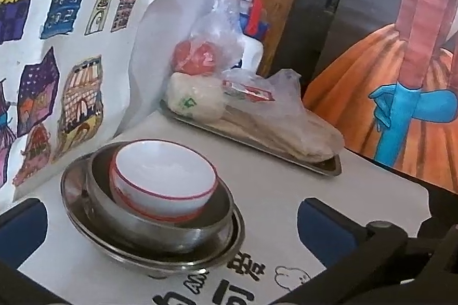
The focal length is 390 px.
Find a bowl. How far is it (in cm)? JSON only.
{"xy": [160, 177], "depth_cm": 31.3}
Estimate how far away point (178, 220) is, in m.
0.290
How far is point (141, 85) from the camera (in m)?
0.539
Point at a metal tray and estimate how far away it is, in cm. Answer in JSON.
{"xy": [330, 168], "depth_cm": 57.0}
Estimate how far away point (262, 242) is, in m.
0.378
